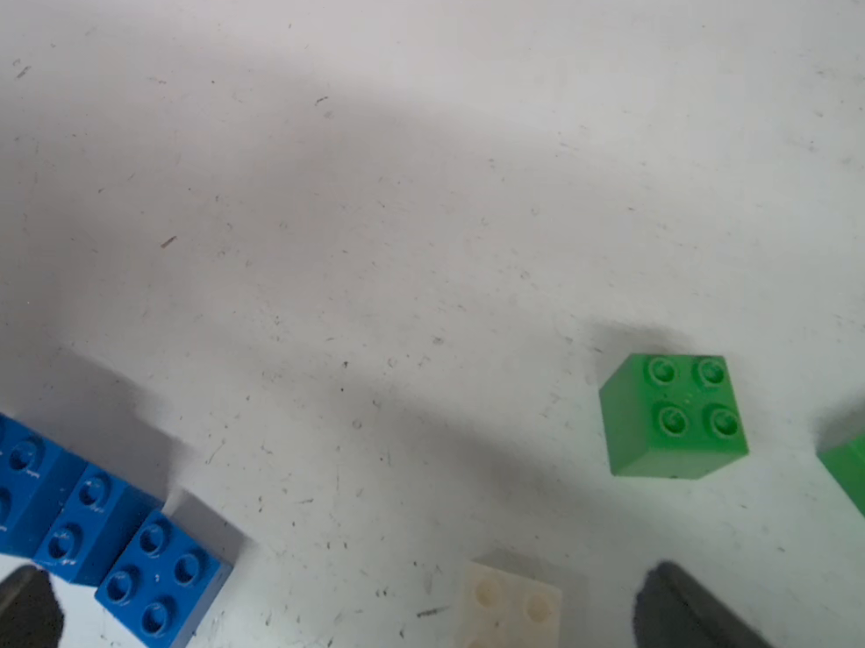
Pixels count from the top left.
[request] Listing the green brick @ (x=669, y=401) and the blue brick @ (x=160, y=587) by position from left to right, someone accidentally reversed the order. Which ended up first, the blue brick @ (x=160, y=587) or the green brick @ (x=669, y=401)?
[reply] The green brick.
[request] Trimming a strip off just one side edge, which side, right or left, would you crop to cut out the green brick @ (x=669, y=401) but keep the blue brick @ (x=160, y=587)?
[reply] Right.
